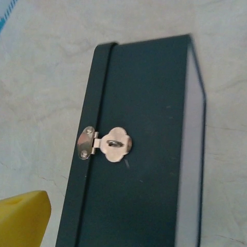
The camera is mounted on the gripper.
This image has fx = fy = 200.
the latch at column 106, row 143 forward distance from tips along the tool axis (cm): 5
in-plane offset from the tool axis to the latch at column 106, row 143 (cm; use signs: + is right and down): -3, 0
